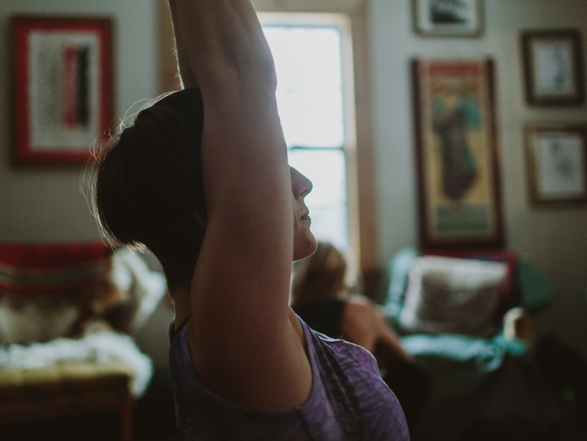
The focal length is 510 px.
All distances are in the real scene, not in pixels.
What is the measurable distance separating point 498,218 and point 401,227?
0.69 metres

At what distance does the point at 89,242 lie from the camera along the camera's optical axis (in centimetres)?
290

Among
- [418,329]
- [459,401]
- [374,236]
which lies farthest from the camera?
[374,236]

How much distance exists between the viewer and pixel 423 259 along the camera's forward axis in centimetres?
299

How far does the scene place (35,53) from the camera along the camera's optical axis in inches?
122

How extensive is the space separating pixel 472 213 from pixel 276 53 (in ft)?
5.57

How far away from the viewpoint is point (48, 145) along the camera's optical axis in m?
3.14

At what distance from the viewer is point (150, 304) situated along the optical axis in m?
2.66

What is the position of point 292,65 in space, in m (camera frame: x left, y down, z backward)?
(0.01, -1.02, -3.34)

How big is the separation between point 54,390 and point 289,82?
2.24 meters

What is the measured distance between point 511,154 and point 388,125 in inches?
35.5

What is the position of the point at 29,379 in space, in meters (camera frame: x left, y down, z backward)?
(1.02, 0.61, -1.97)

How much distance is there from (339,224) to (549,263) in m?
1.49

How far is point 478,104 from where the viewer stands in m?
3.51

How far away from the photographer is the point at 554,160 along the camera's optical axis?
11.8 feet

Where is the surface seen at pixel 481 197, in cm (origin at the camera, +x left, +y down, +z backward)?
(-129, -16, -350)

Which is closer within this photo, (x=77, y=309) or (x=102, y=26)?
(x=77, y=309)

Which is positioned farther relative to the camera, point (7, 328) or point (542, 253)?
point (542, 253)

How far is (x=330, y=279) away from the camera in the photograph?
1487 mm

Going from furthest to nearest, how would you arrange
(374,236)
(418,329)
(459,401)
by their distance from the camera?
(374,236)
(418,329)
(459,401)

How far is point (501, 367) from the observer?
2.23m

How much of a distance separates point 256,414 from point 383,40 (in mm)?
3467
